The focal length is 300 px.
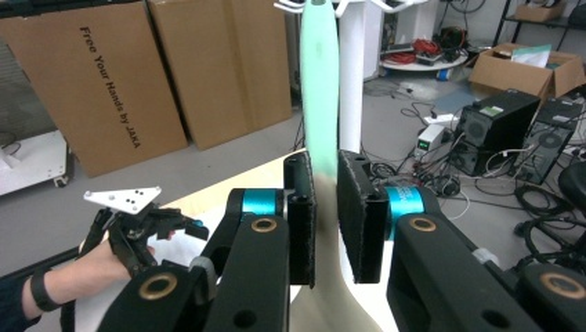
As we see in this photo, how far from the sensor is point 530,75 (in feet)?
6.599

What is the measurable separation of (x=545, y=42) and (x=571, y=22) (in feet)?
0.628

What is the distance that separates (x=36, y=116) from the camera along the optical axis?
2.034m

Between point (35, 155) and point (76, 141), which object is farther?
point (35, 155)

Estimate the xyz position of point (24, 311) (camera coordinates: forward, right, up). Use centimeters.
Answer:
(39.9, -35.7, -19.5)

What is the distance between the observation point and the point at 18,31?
4.356ft

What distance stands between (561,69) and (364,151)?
1.412m

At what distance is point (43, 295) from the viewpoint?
1.335ft

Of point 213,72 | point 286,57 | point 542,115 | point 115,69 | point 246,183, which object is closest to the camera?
point 246,183

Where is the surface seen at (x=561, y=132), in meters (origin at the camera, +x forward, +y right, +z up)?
(1.313, 1.185, 0.147)

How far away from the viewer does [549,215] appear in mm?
1307

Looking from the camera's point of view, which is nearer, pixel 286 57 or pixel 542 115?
pixel 542 115

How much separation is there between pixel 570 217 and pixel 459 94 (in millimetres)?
1386

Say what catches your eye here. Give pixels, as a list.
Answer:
- mint-green utensil [319,83]

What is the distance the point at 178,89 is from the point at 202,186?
58.4 cm

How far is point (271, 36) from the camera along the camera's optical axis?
190.0cm

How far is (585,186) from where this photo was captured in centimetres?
87.7

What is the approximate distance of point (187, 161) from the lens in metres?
1.940
